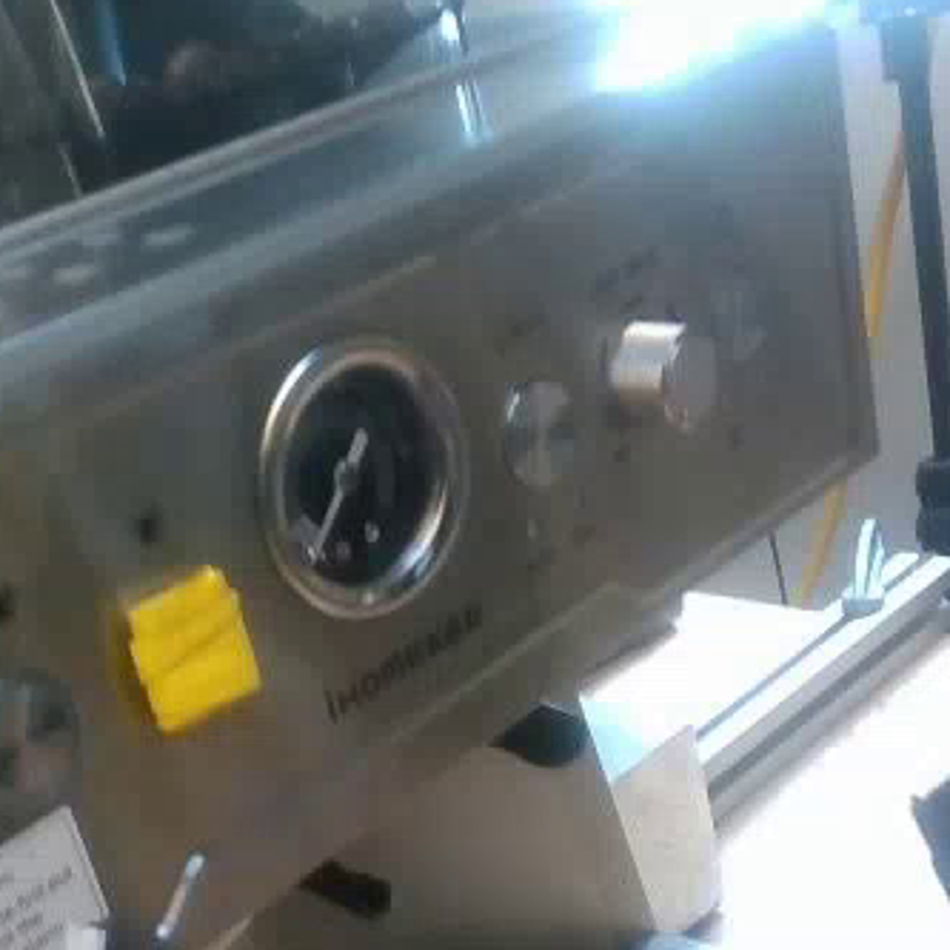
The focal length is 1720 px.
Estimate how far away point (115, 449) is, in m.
0.247
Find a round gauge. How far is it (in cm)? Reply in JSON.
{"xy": [366, 440], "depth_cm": 28.5}
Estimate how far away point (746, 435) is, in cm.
36.1
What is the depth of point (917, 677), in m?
0.740
